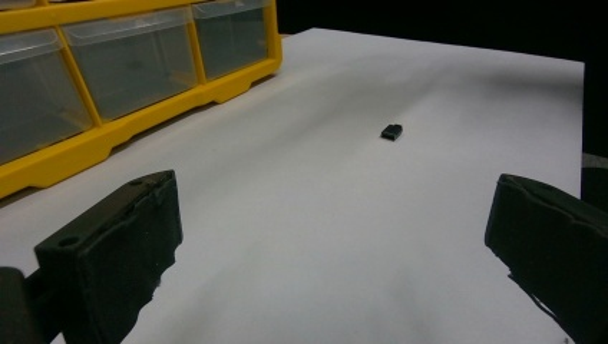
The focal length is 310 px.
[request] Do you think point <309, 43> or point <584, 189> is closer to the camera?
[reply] Point <584, 189>.
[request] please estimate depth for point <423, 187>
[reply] 0.237 meters.
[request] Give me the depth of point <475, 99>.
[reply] 0.370 meters.
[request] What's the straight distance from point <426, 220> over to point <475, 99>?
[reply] 0.235 meters.
